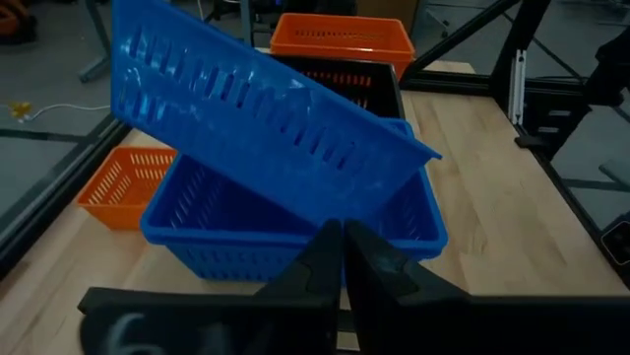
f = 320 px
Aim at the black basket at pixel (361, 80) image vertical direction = up
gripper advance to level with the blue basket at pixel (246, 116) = 4.5 centimetres
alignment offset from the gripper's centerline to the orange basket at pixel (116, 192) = left: 28.5 centimetres, then down: 10.7 centimetres
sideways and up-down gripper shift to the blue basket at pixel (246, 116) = left: 4.2 centimetres, then up: 3.4 centimetres
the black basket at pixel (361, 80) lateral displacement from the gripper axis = right: 3.5 centimetres
